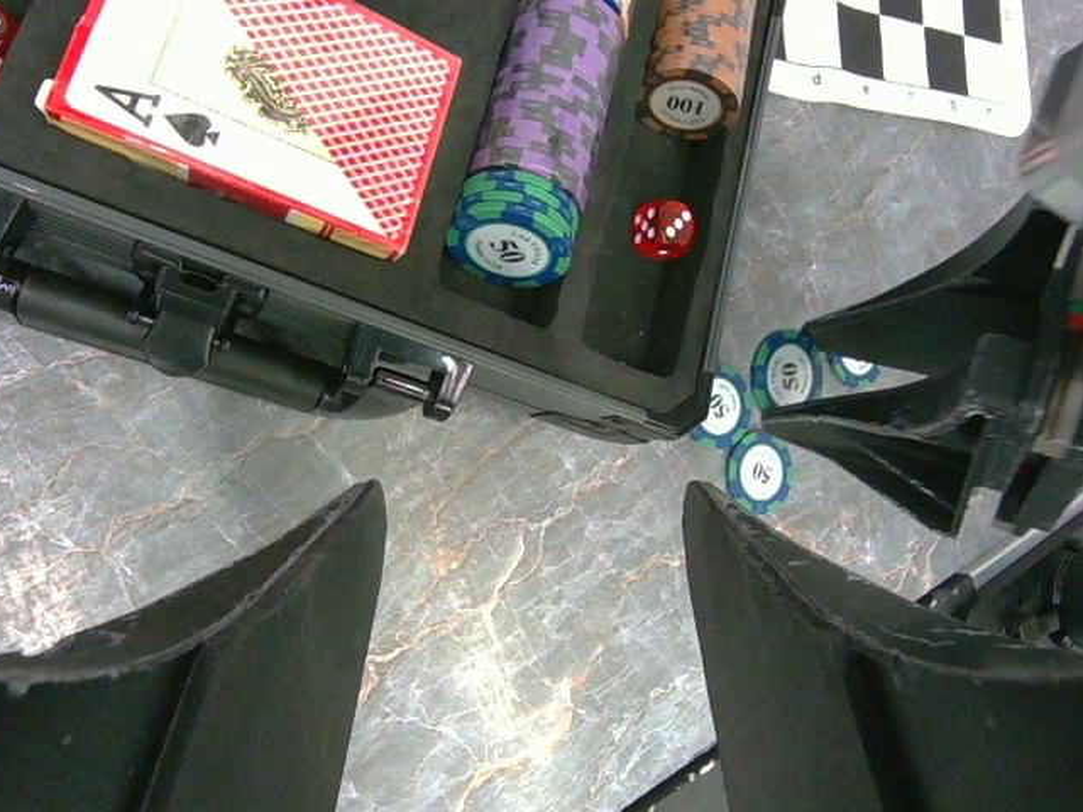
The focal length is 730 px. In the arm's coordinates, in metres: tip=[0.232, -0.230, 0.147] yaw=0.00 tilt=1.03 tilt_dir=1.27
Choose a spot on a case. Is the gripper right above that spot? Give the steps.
Case: pixel (134, 266)
Going straight down, the gripper lands at: (376, 485)
Offset right in the image ≈ -0.078 m
Offset up in the image ≈ 0.061 m
Image right, in the arm's axes = (cos(yaw), sin(yaw)) = (cos(0.00), sin(0.00)) = (1.000, 0.000)
Image up, in the arm's axes = (-sin(yaw), cos(yaw)) = (0.000, 1.000)
Move = offset right × image right + offset up × image up = -0.078 × (1.000, 0.000) + 0.061 × (0.000, 1.000) = (-0.078, 0.061) m
New position = tip + move = (0.232, -0.230) + (-0.078, 0.061) = (0.154, -0.169) m
Length of the move = √((-0.078)² + 0.061²) = 0.099 m
Lined up (within 0.02 m)? 0.099 ≥ 0.02, so no
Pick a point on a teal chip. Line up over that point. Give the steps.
Teal chip: pixel (757, 466)
Going straight down, the gripper lands at: (376, 485)
Offset right in the image ≈ 0.181 m
Offset up in the image ≈ 0.006 m
Image right, in the arm's axes = (cos(yaw), sin(yaw)) = (cos(0.00), sin(0.00)) = (1.000, 0.000)
Image up, in the arm's axes = (-sin(yaw), cos(yaw)) = (0.000, 1.000)
Move = offset right × image right + offset up × image up = 0.181 × (1.000, 0.000) + 0.006 × (0.000, 1.000) = (0.181, 0.006) m
New position = tip + move = (0.232, -0.230) + (0.181, 0.006) = (0.413, -0.224) m
Length of the move = √(0.181² + 0.006²) = 0.181 m
Lined up before moving (within 0.02 m)? 0.181 ≥ 0.02, so no
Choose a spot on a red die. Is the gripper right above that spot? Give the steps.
Red die: pixel (664, 227)
Going straight down, the gripper lands at: (376, 485)
Offset right in the image ≈ 0.090 m
Offset up in the image ≈ 0.093 m
Image right, in the arm's axes = (cos(yaw), sin(yaw)) = (cos(0.00), sin(0.00)) = (1.000, 0.000)
Image up, in the arm's axes = (-sin(yaw), cos(yaw)) = (0.000, 1.000)
Move = offset right × image right + offset up × image up = 0.090 × (1.000, 0.000) + 0.093 × (0.000, 1.000) = (0.090, 0.093) m
New position = tip + move = (0.232, -0.230) + (0.090, 0.093) = (0.322, -0.137) m
Length of the move = √(0.090² + 0.093²) = 0.129 m
Lined up (within 0.02 m)? 0.129 ≥ 0.02, so no
